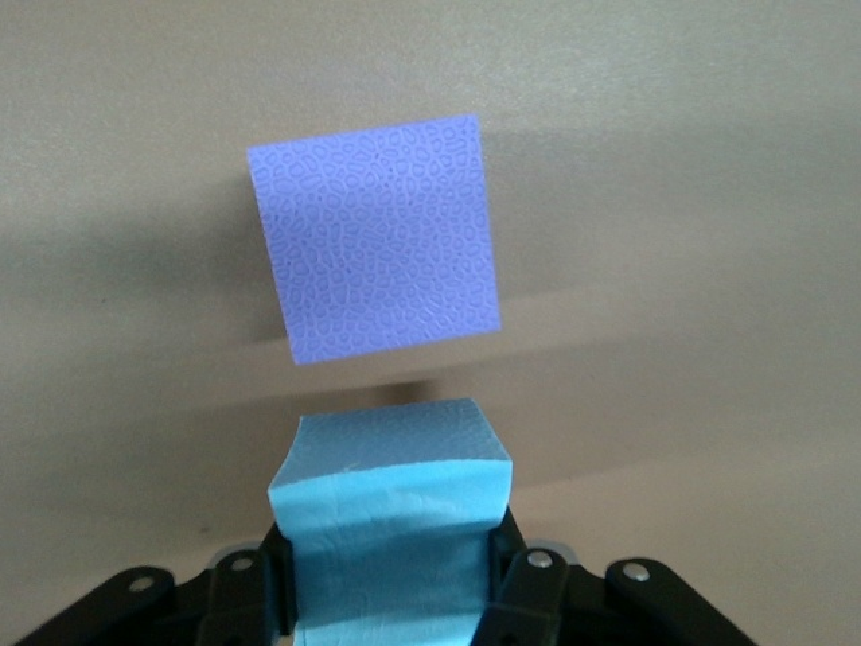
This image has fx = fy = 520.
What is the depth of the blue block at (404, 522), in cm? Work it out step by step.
Physical size ≈ 5.5 cm
Edge pixels: (277, 522), (498, 522)
Size in pixels = 498 - 277 = 221 px
Depth = focal length * physical size / size in pixels = 520 * 5.5 / 221 = 12.9 cm
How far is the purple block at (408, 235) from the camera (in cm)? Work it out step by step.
Physical size ≈ 5.5 cm
Edge pixels: (271, 256), (489, 223)
Size in pixels = sqrt((489 - 271)^2 + (256 - 223)^2) = 220 px
Depth = focal length * physical size / size in pixels = 520 * 5.5 / 220 = 13.0 cm
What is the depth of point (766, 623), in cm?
27.1
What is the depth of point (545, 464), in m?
0.230
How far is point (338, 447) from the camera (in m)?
0.145
